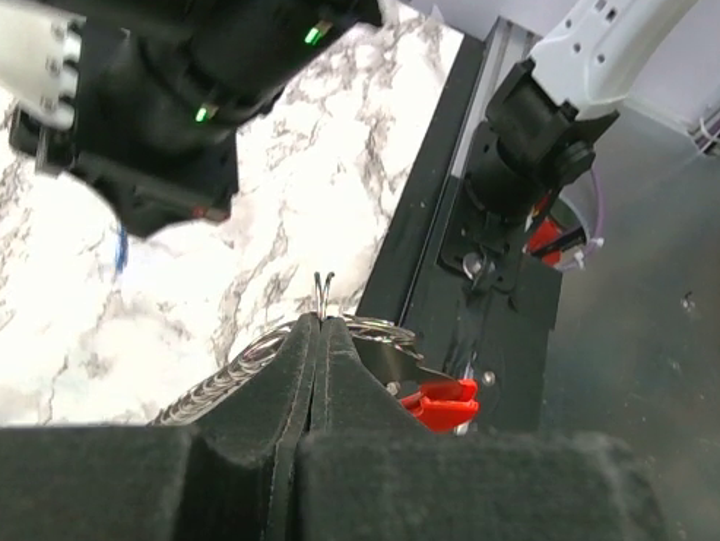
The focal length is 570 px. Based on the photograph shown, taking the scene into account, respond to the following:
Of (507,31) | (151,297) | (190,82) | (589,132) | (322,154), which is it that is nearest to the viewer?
(190,82)

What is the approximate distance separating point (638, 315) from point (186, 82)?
0.464m

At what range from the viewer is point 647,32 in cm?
35.4

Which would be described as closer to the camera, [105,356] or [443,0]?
[105,356]

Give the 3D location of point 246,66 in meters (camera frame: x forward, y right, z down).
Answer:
(0.206, -0.042, -0.074)

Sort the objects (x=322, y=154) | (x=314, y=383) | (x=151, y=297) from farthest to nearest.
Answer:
(x=322, y=154) > (x=151, y=297) > (x=314, y=383)

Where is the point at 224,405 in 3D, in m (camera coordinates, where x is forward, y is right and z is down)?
(0.088, -0.021, 0.021)

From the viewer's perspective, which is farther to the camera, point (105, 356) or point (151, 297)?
point (151, 297)

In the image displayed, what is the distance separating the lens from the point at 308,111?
53.4 centimetres

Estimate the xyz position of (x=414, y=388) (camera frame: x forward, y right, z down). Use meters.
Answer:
(0.202, 0.019, 0.041)

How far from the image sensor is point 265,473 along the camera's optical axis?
0.049m

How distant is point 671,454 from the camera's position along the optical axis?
18.18 inches

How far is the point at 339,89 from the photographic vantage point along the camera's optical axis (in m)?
0.563

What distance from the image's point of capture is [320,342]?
122mm

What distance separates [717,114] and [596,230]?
0.913 feet

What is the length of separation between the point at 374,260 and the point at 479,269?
0.092 meters

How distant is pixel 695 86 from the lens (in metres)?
0.686

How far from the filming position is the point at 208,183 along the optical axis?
0.878 ft

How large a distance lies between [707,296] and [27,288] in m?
0.599

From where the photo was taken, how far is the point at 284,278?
1.421ft

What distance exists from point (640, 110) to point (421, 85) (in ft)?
0.991

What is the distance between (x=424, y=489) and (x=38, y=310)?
1.289 ft

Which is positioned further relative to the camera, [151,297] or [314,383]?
[151,297]
